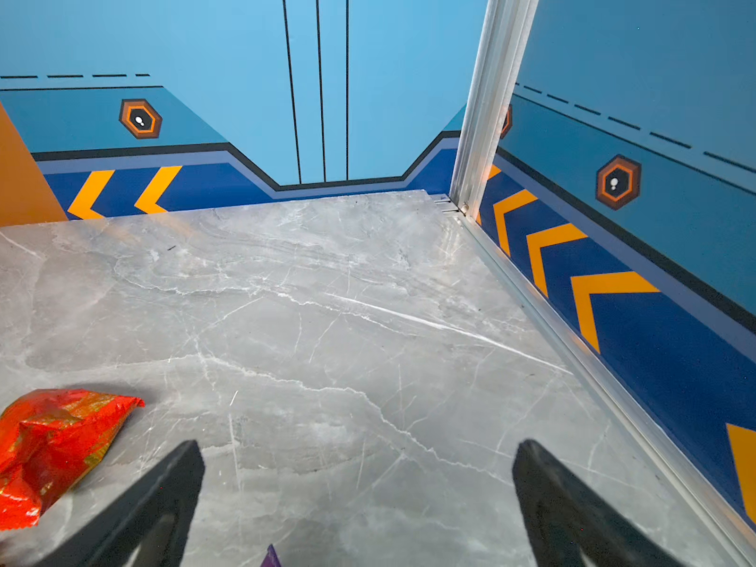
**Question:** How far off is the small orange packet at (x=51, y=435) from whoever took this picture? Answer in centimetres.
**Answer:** About 18.9 cm.

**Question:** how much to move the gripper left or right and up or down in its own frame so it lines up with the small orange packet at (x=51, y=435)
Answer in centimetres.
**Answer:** You'd move 18.0 cm to the left and 7.8 cm down.

